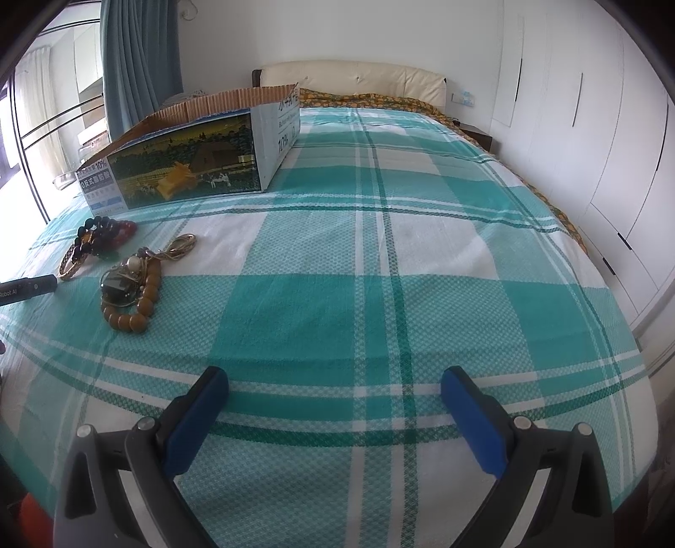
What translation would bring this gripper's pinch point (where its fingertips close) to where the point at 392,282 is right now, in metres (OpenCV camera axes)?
(0.034, -0.042, 0.022)

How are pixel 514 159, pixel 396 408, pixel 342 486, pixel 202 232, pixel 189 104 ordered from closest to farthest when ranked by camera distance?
1. pixel 342 486
2. pixel 396 408
3. pixel 202 232
4. pixel 189 104
5. pixel 514 159

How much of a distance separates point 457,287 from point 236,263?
0.471 ft

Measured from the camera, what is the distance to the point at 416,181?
0.248 meters

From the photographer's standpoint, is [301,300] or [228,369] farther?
[301,300]

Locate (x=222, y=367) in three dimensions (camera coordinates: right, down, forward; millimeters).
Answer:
(-54, 37, 115)

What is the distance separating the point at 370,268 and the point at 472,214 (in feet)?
0.424

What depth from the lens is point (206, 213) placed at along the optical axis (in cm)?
21.0

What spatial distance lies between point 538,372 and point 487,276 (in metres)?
0.074

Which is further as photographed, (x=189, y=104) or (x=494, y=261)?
(x=189, y=104)

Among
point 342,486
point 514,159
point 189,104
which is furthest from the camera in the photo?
point 514,159

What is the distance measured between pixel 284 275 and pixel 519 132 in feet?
8.600

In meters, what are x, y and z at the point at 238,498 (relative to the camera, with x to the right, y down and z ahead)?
(-0.037, 0.083, 0.074)

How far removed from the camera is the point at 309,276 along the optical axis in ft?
0.510

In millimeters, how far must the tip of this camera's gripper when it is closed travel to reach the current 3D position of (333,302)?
33

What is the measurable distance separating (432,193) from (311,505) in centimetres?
26.2

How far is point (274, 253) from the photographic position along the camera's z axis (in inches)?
6.71

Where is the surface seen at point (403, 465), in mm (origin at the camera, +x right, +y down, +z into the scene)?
(29, 70, 85)

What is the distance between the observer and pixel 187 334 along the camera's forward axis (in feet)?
0.417

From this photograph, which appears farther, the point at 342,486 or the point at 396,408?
the point at 396,408

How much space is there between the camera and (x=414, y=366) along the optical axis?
115 mm

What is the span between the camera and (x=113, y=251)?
0.182 metres

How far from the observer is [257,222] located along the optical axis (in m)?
0.197

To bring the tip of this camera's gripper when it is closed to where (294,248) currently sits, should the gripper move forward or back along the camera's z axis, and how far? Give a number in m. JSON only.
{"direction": "forward", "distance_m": 0.045}

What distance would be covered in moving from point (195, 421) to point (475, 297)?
15.8cm

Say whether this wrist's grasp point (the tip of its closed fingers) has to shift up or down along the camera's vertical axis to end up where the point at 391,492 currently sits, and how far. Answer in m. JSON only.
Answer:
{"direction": "down", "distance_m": 0.042}

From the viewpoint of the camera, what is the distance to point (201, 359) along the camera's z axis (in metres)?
0.116
